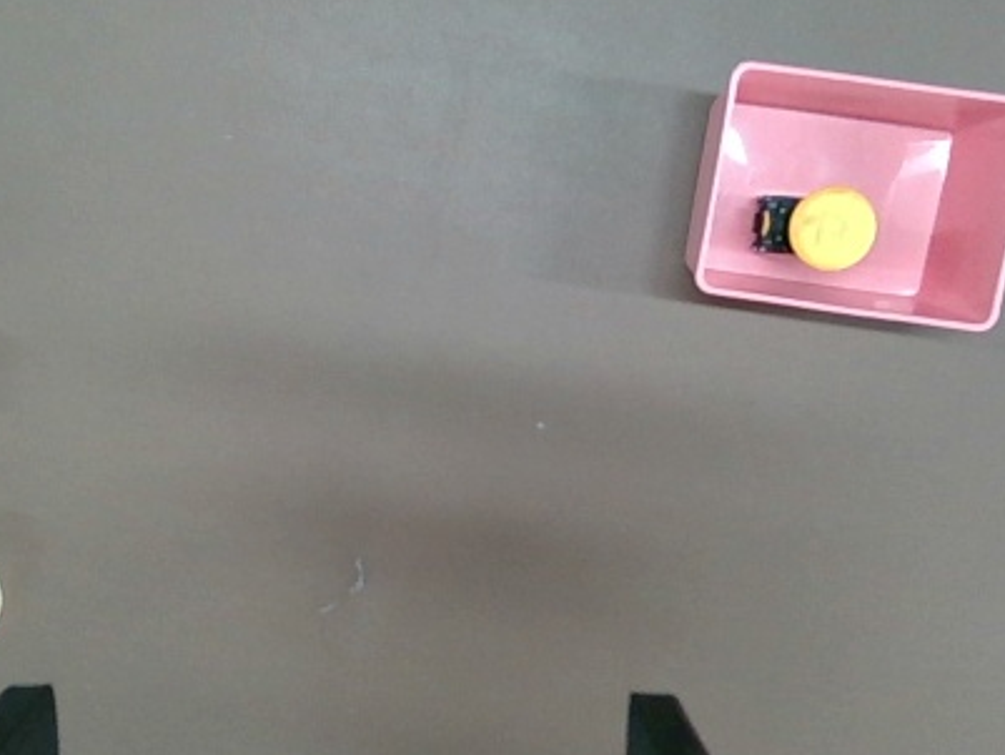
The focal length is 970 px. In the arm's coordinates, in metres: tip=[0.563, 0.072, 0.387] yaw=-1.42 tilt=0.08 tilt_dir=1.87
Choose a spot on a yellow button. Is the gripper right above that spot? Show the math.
Yellow button: pixel (835, 221)
Spot straight below the gripper: (443, 382)
Error right in the picture ≈ 0.184 m
Error up in the picture ≈ 0.086 m
Picture right, in the arm's axes = (cos(yaw), sin(yaw)) = (cos(-1.42), sin(-1.42)) = (0.150, -0.989)
Picture up, in the arm's axes = (-sin(yaw), cos(yaw)) = (0.989, 0.150)
Move = error right × picture right + error up × picture up = 0.184 × (0.150, -0.989) + 0.086 × (0.989, 0.150) = (0.113, -0.169) m
Target = tip + move = (0.563, 0.072) + (0.113, -0.169) = (0.676, -0.097) m
Distance to move = √(0.113² + (-0.169)²) = 0.203 m
Lined up (within 0.02 m)? 0.203 ≥ 0.02, so no
